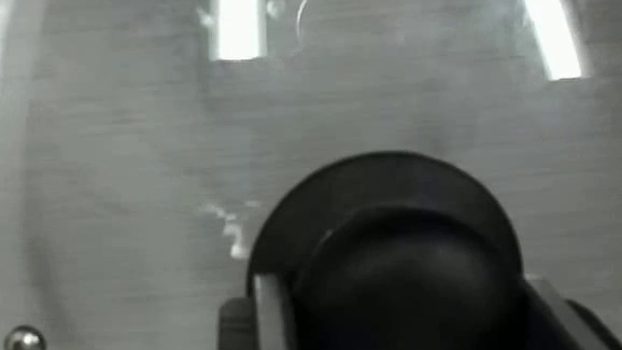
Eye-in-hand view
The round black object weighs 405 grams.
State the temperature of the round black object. Can't tell from the photo.
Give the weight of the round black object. 405 grams.
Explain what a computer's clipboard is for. It temporarily holds copied or cut data so it can be pasted elsewhere.
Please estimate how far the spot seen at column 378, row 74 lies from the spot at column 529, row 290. 14.6 cm
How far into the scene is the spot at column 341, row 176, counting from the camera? 16.9 cm
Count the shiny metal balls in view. One.
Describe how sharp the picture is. The picture is rather soft and blurry, with little fine detail.
